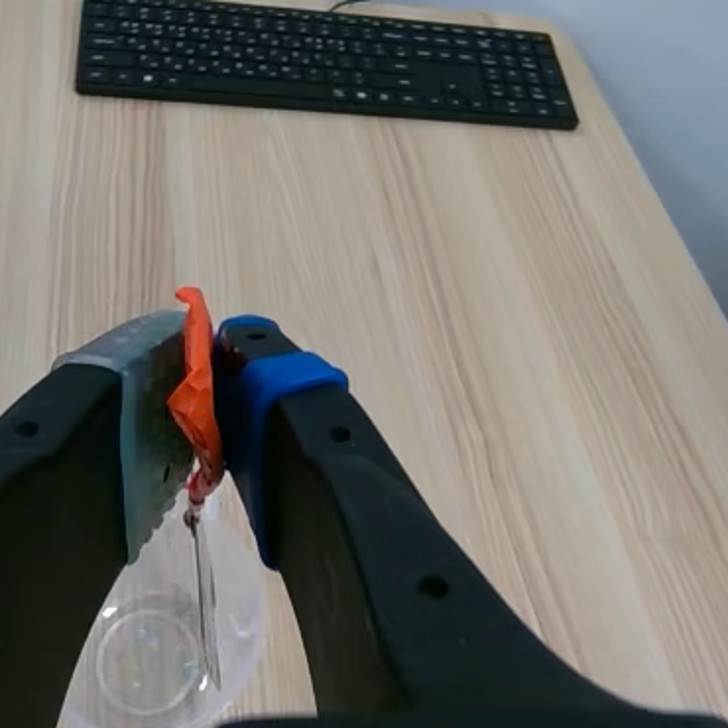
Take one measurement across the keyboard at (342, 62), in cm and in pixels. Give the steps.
Physical span ≈ 41.1 cm
Edge pixels: (79, 41), (563, 80)
Span in the image = √((563 - 79)² + (80 - 41)²) = 486 px
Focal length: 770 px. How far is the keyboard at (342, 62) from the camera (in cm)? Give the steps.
Depth = focal length · physical span / span in the image = 770 · 41.1 / 486 = 65.1 cm
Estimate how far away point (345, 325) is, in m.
0.50
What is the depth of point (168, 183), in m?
0.55
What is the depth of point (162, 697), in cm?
36.1
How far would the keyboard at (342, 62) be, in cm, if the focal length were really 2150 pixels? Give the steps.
Depth = focal length · physical span / span in the image = 2150 · 41.1 / 486 = 181.8 cm
